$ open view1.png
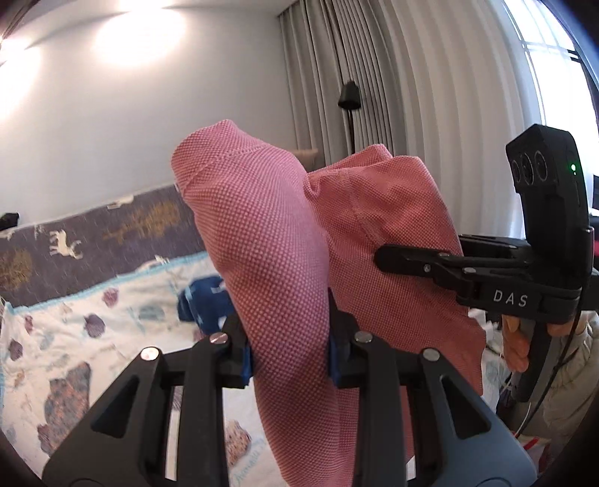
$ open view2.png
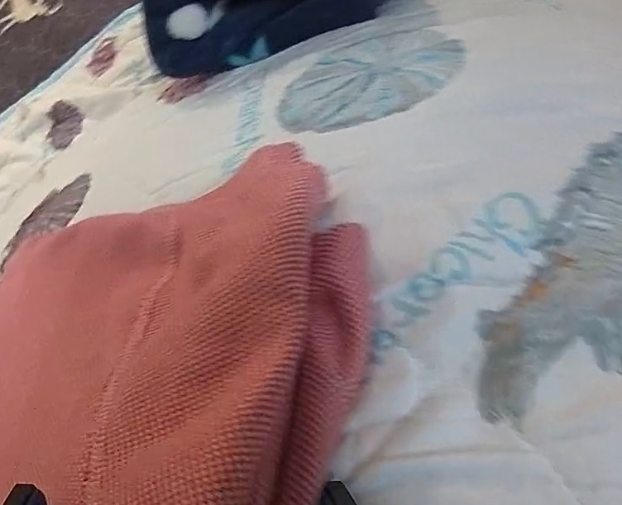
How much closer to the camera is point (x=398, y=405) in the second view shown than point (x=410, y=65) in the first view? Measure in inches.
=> 26.4
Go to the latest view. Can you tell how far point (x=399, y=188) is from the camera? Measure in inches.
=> 7.2
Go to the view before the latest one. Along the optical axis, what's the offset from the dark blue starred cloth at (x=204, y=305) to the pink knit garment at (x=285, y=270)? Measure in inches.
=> -16.4
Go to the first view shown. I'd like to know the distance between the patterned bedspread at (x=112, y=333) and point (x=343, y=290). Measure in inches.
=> 33.6
